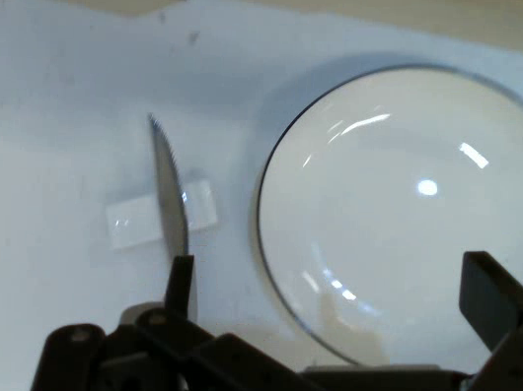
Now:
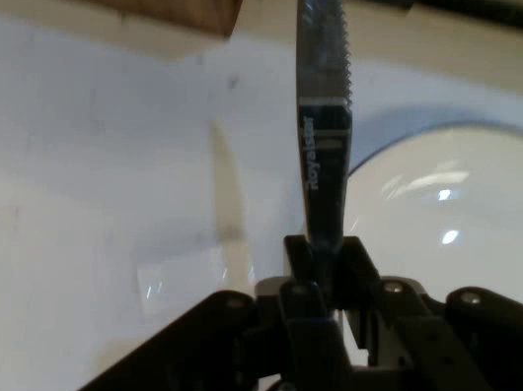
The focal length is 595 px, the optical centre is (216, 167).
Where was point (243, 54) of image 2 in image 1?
[201, 12]
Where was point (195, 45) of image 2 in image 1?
[157, 5]
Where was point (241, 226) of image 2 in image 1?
[202, 171]
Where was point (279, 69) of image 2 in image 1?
[235, 25]
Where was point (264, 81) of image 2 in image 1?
[221, 36]
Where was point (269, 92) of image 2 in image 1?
[226, 46]
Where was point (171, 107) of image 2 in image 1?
[135, 64]
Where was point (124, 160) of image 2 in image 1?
[94, 114]
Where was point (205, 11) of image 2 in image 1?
out of view
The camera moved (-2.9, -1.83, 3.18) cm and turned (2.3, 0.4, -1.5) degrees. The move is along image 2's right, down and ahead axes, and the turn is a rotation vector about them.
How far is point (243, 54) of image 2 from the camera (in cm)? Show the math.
Match in image 1: (201, 12)
Lens distortion: small
With the camera's turn undone = (201, 12) rotated by (-2.3, -0.4, 1.5) degrees = (201, 37)
Shift in x = 201 − 243 = -42 px
Pixels from centre = 201 − 216 = -15 px
Depth = (focal length × move right − pixels from centre × move ahead) / shift = (595 × (-2.9) − (-15) × 3.18) / (-42) = (-1725.5 − (-47.7)) / (-42) = -1677.8 / (-42) = 39.9 cm
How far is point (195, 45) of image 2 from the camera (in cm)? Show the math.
Match in image 1: (157, 5)
Lens distortion: small
With the camera's turn undone = (157, 5) rotated by (-2.3, -0.4, 1.5) degrees = (157, 29)
Shift in x = 157 − 195 = -38 px
Pixels from centre = 157 − 216 = -59 px
Depth = (focal length × move right − pixels from centre × move ahead) / shift = (595 × (-2.9) − (-59) × 3.18) / (-38) = (-1725.5 − (-187.62)) / (-38) = -1537.88 / (-38) = 40.5 cm
